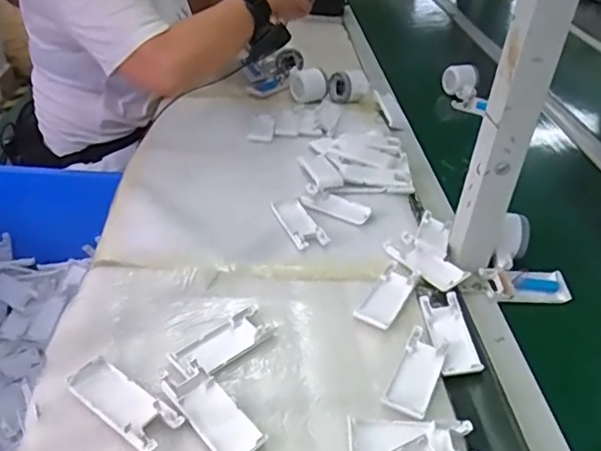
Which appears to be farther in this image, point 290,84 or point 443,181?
point 290,84

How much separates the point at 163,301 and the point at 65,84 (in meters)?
0.551

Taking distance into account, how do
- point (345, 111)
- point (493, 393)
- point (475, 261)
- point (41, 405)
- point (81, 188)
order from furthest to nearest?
point (345, 111)
point (81, 188)
point (475, 261)
point (493, 393)
point (41, 405)

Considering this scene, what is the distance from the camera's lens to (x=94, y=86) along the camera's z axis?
3.096ft

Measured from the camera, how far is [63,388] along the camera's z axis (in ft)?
1.541

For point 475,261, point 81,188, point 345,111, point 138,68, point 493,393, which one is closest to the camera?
point 493,393

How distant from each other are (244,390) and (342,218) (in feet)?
0.974

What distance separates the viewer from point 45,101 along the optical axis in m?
0.983

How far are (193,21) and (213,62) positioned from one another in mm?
67

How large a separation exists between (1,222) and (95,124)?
232mm

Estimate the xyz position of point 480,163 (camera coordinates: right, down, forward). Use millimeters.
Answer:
(191, -66, 595)

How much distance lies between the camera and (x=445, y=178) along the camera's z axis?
0.861 m

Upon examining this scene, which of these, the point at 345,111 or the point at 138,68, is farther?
the point at 345,111

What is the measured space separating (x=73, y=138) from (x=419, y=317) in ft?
2.326

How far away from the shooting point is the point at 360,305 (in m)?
0.598

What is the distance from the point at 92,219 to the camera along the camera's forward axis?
3.000 ft

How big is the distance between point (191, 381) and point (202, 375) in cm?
1.1

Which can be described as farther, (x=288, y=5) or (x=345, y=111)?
(x=345, y=111)

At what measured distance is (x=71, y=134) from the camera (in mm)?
992

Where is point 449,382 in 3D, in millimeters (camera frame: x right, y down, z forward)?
(139, 147, 526)

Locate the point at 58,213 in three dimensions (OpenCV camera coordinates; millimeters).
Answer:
(-387, -19, 898)

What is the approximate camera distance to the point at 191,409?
0.471m

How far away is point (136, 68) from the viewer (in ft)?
2.597
